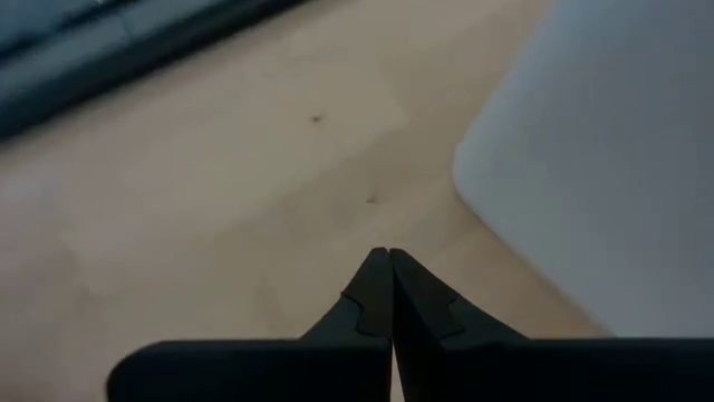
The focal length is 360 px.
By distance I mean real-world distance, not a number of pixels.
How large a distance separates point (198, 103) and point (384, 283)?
23.3cm

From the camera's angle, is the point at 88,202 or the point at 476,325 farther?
the point at 88,202

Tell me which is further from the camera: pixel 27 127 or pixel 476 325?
pixel 27 127

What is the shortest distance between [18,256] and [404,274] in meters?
0.27

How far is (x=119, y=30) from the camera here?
25.6 centimetres

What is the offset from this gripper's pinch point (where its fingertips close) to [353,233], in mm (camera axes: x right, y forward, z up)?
(-14, 129, 0)

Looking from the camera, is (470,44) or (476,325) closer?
(476,325)

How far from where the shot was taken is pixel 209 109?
0.26 metres

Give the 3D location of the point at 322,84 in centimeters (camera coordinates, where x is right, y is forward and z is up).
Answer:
(-2.7, 26.6, 8.8)

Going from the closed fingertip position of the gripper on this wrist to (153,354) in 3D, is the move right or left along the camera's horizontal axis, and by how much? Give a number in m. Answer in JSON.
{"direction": "left", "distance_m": 0.030}

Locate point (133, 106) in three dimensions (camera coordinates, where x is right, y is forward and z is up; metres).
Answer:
(-0.161, 0.256, 0.070)

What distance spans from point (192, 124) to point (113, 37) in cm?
8.5

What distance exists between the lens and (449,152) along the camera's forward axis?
0.26m

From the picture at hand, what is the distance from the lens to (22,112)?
241mm

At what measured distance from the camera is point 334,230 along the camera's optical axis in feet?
0.78

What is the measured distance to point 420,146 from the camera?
0.840 ft

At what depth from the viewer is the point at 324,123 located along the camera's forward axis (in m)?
0.26

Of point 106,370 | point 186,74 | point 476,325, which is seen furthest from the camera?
point 186,74

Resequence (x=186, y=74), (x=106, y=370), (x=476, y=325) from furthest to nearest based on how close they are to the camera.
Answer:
1. (x=186, y=74)
2. (x=106, y=370)
3. (x=476, y=325)

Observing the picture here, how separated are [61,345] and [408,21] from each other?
32.3 cm

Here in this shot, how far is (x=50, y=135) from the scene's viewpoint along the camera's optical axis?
24.8 centimetres

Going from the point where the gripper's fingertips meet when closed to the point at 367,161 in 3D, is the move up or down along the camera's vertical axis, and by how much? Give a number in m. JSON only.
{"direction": "up", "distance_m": 0.049}

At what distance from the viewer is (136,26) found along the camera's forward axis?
257 millimetres

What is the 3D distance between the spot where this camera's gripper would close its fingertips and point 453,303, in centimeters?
3.9

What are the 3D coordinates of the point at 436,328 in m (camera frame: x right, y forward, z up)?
(0.014, 0.063, -0.022)

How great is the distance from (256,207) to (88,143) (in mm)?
127

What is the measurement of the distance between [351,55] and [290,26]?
0.05m
